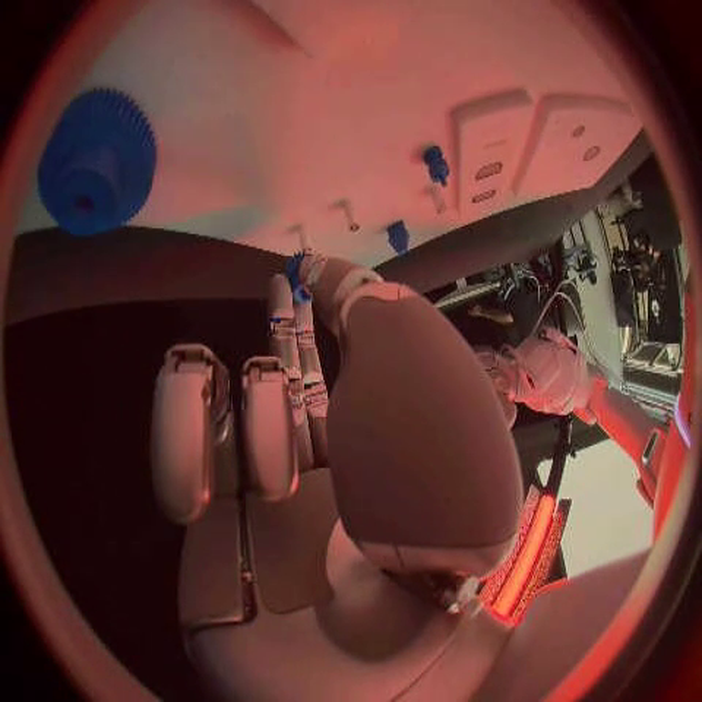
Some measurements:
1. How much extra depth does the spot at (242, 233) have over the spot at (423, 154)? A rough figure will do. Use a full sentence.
Along the optical axis, the spot at (242, 233) is offset behind the spot at (423, 154) by 0.03 m.
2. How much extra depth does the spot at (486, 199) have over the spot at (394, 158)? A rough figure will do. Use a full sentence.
Along the optical axis, the spot at (486, 199) is offset behind the spot at (394, 158) by 0.04 m.
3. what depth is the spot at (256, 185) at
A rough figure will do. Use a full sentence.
In this image, the depth of the spot at (256, 185) is roughly 0.09 m.
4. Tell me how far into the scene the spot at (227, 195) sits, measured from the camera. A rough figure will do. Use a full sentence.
From the lens, the spot at (227, 195) is about 0.09 m away.
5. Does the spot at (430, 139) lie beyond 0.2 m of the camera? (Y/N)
N.
